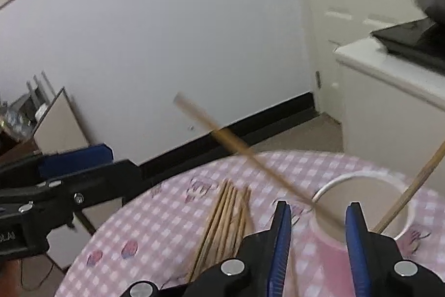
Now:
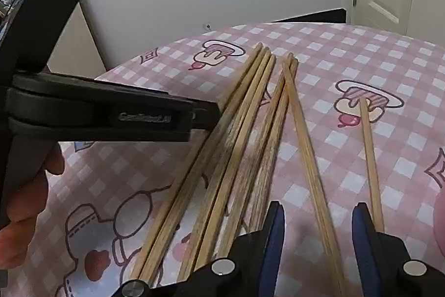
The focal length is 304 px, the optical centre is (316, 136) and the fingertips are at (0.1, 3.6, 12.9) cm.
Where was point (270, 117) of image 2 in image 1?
[235, 231]
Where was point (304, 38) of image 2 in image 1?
[255, 169]
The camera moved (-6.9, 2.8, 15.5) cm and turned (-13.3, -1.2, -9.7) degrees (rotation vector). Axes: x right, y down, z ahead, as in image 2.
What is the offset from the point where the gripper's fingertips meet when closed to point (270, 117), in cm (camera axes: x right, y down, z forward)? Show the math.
Match in image 1: (235, 231)
Lens distortion: too large to triangulate
Estimated depth ≈ 20.8 cm
Right of the camera = (x − centre x) × depth / focal length = (270 − 316) × 20.8 / 304 = -3.1 cm
Down from the camera = (y − centre y) × depth / focal length = (117 − 136) × 20.8 / 304 = -1.3 cm
Offset = (right, down, depth) − fingertips = (-3.1, -1.3, 20.8) − (0.1, 3.6, 12.9) = (-3.2, -4.9, 7.9) cm
Between the fingers? no
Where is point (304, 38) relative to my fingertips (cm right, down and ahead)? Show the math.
Match in image 1: (255, 169)
Lens distortion: too large to triangulate
Estimated depth ≈ 29.0 cm
Right of the camera ≈ -1.2 cm
Down from the camera ≈ -9.7 cm
Offset = (right, down, depth) − fingertips = (-1.2, -9.7, 29.0) − (0.1, 3.6, 12.9) = (-1.3, -13.3, 16.1) cm
Between the fingers? no
